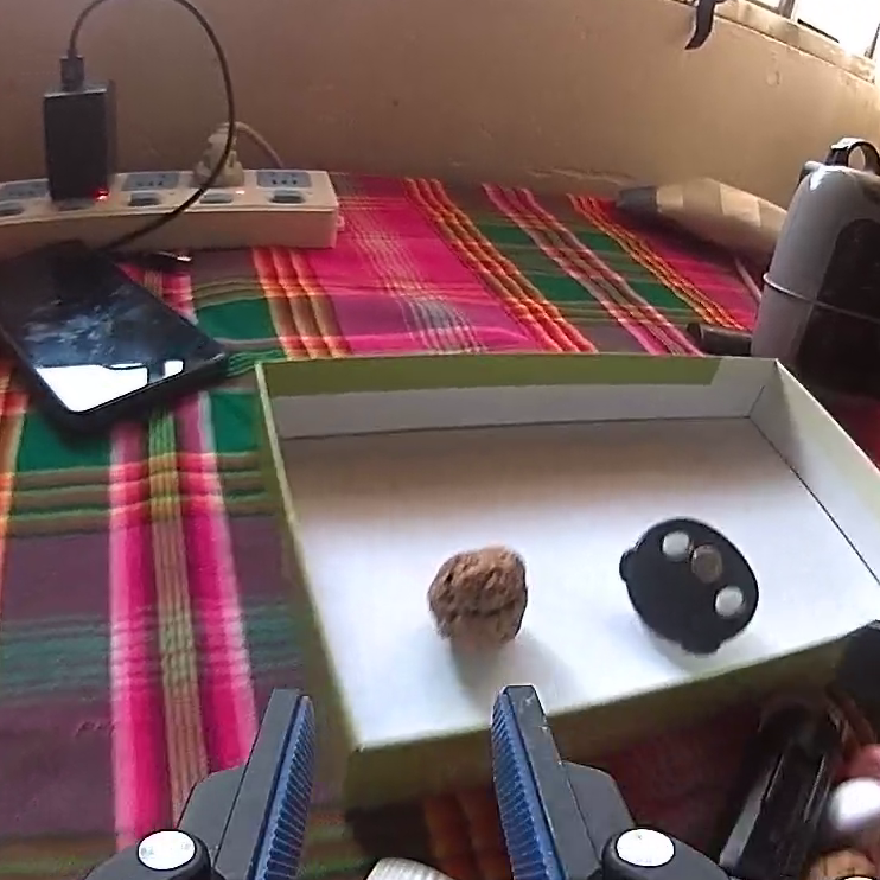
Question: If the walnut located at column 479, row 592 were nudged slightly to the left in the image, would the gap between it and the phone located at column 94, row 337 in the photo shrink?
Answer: Yes

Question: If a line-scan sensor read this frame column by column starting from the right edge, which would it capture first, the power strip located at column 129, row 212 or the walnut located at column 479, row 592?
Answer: The walnut

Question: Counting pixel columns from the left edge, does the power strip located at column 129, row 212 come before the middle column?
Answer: Yes

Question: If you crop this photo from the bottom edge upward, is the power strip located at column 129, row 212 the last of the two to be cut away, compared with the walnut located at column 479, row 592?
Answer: Yes

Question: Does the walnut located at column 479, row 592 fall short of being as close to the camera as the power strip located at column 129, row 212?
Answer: No

